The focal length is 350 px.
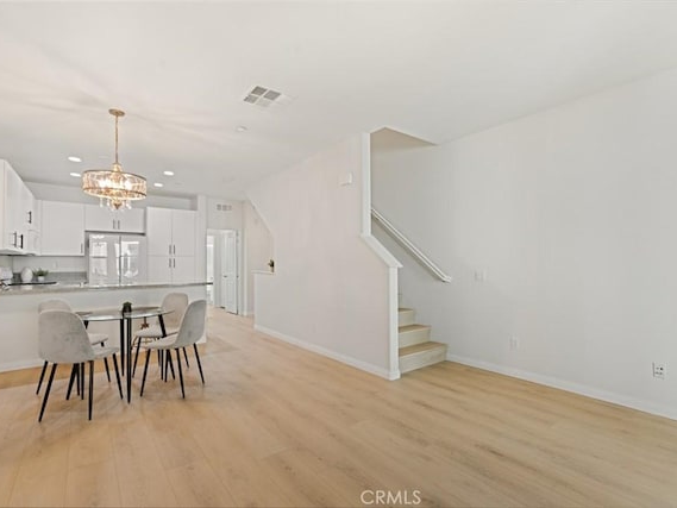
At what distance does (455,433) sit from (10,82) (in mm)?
4660

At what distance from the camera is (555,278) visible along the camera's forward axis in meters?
3.52

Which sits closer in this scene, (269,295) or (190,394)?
(190,394)

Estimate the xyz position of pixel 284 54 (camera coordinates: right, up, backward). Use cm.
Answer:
(-40, 151, -263)

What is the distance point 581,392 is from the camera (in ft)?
10.8

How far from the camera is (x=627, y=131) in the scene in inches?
119

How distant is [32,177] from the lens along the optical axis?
20.9ft

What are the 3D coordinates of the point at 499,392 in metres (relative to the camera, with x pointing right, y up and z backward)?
(1.59, -1.36, -3.38)

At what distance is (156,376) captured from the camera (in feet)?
12.9

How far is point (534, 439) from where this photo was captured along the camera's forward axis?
96.6 inches

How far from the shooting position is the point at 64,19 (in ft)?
7.45

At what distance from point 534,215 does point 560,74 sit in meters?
1.38

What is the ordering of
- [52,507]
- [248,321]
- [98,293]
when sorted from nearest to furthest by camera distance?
[52,507] < [98,293] < [248,321]

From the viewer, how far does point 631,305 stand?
3005 millimetres

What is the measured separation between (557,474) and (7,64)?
4.86 meters

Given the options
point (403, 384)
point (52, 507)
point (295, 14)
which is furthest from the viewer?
point (403, 384)

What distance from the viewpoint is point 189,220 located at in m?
7.65

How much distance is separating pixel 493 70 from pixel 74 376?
15.2 ft

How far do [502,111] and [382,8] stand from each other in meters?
2.05

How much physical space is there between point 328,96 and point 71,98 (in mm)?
2410

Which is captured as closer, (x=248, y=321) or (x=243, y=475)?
(x=243, y=475)

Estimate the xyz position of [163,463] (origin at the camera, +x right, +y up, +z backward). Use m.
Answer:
(-1.11, -1.34, -2.24)

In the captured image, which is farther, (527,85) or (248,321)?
(248,321)
